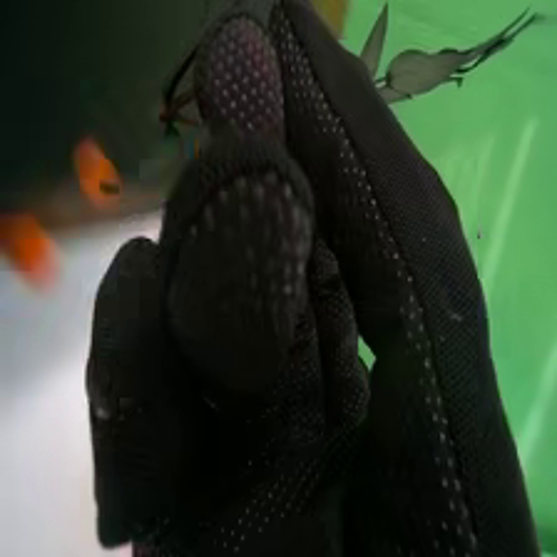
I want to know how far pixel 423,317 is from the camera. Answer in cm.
Looks like 5.8 centimeters.
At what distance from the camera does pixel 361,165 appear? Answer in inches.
Maybe 2.5 inches.
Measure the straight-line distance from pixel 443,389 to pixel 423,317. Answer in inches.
Approximately 0.3 inches.
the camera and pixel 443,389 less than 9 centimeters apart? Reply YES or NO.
YES
